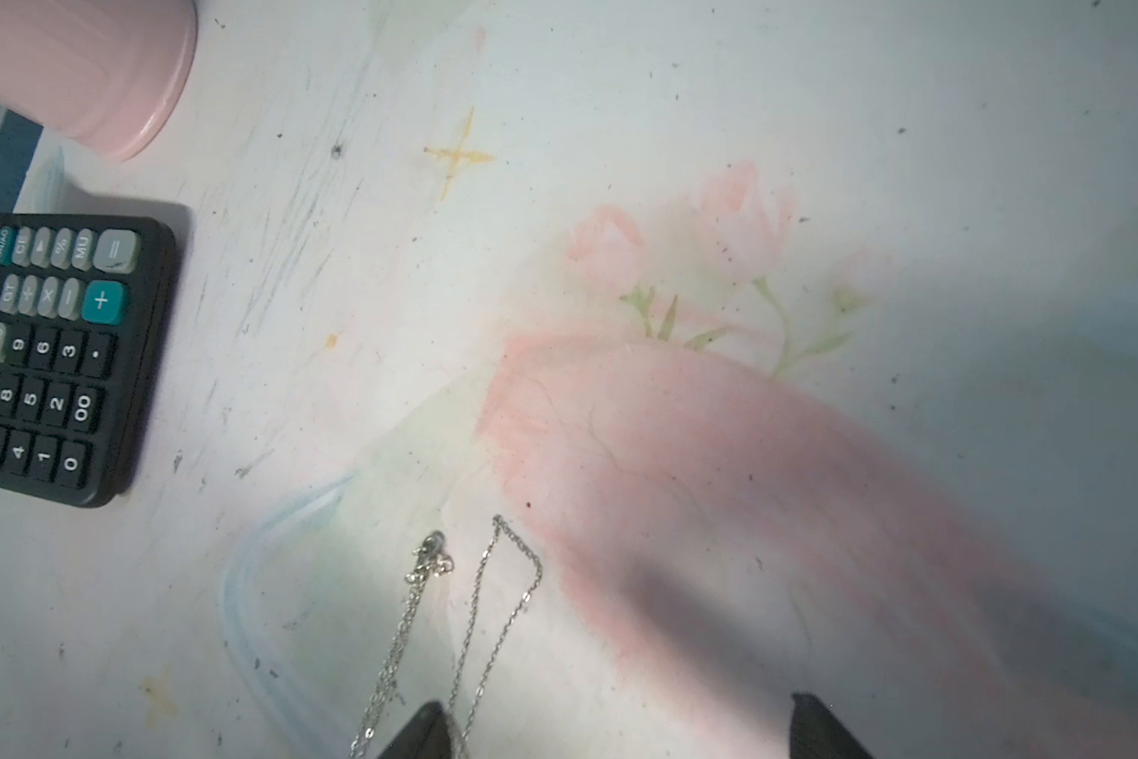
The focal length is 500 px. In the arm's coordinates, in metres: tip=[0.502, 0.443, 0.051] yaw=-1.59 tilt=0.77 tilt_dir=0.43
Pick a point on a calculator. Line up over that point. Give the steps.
Calculator: pixel (13, 354)
Spot straight below the gripper: (653, 684)
Gap right in the image ≈ -0.284 m
Gap up in the image ≈ 0.105 m
Image right, in the arm's axes = (cos(yaw), sin(yaw)) = (cos(-1.59), sin(-1.59)) = (-0.019, -1.000)
Image up, in the arm's axes = (-sin(yaw), cos(yaw)) = (1.000, -0.019)
Move = gap right * image right + gap up * image up = -0.284 * (-0.019, -1.000) + 0.105 * (1.000, -0.019) = (0.110, 0.282) m
Goal = tip + move = (0.502, 0.443) + (0.110, 0.282) = (0.612, 0.725) m
Length of the move = sqrt(0.110^2 + 0.282^2) = 0.303 m
Already lined up (within 0.02 m)? 0.303 >= 0.02, so no
